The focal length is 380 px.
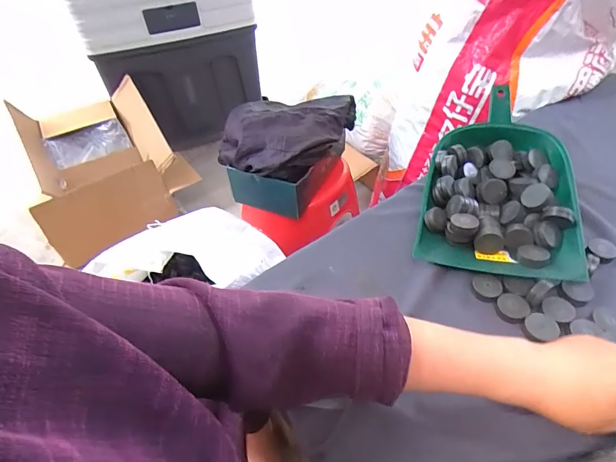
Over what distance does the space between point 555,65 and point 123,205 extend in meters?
1.16

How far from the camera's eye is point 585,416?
29.7cm

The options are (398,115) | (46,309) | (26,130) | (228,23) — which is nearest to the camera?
(46,309)

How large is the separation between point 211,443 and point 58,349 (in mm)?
125

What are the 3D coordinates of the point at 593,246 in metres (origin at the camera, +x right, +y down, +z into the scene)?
(0.357, 0.020, 0.477)

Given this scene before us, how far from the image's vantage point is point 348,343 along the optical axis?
1.001ft

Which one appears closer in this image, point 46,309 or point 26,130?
point 46,309

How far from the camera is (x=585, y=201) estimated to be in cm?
51.2

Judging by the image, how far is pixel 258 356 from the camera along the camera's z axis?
28.5cm

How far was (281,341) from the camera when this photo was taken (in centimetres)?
29.4

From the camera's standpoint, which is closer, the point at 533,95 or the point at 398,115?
the point at 533,95

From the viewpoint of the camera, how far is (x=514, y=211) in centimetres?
48.9

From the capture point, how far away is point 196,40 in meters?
1.38

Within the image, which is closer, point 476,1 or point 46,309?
point 46,309

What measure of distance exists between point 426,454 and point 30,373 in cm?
30.6

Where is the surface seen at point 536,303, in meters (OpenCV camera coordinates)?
(0.259, 0.082, 0.432)

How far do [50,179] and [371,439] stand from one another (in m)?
1.17

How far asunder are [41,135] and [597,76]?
1.48 meters

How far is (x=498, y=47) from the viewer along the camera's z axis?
0.73 metres

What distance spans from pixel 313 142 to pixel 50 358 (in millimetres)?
723

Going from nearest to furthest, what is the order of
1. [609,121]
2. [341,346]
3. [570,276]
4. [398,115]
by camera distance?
[341,346] → [570,276] → [609,121] → [398,115]

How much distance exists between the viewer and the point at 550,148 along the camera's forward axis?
516 mm

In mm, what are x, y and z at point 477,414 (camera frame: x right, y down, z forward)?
(154, 167, 347)
